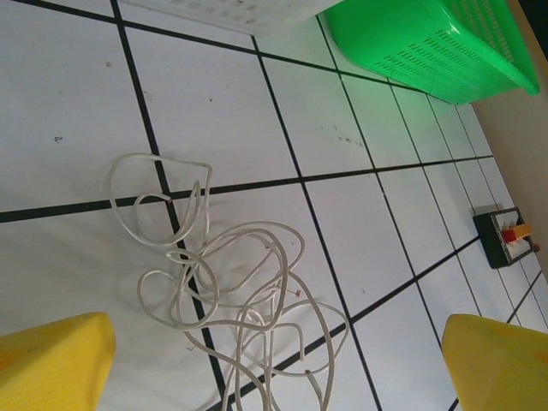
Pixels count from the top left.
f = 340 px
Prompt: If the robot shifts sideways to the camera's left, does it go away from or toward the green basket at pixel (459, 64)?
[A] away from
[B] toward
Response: [A] away from

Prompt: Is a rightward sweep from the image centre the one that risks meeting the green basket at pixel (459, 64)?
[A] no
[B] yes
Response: [B] yes

